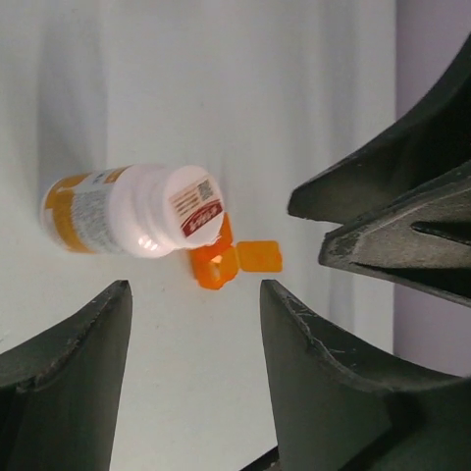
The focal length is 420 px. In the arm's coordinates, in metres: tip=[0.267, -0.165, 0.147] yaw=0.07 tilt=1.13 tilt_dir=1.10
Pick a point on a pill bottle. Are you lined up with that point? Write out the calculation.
Pill bottle: at (142, 210)
Where the gripper would land if lowered straight down: (14, 272)
Offset right in the picture ≈ 0.018 m
Offset up in the picture ≈ 0.032 m
Picture right, in the arm's axes = (cos(yaw), sin(yaw)) = (cos(0.07), sin(0.07)) = (0.998, 0.070)
Picture up, in the arm's axes = (-sin(yaw), cos(yaw)) = (-0.070, 0.998)
Move = offset right × picture right + offset up × picture up = 0.018 × (0.998, 0.070) + 0.032 × (-0.070, 0.998) = (0.016, 0.033) m
Target = tip + move = (0.267, -0.165) + (0.016, 0.033) = (0.283, -0.132) m
Distance to move = √(0.016² + 0.033²) = 0.037 m
Lined up (within 0.02 m)? 0.037 ≥ 0.02, so no
